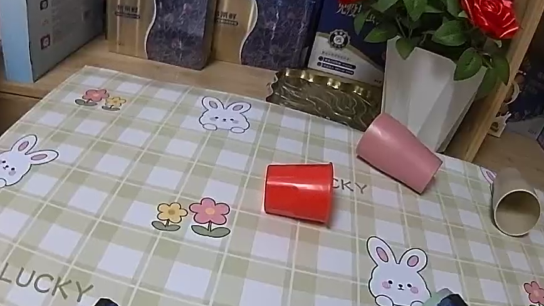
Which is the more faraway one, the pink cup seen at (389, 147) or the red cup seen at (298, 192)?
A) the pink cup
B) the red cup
A
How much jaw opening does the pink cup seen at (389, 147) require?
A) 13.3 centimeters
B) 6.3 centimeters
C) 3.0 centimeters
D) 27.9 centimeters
B
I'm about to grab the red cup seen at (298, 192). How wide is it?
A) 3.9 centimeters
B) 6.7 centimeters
B
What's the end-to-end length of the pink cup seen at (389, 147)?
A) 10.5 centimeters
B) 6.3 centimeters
A
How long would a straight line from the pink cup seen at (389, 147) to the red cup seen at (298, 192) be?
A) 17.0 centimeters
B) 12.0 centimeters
A
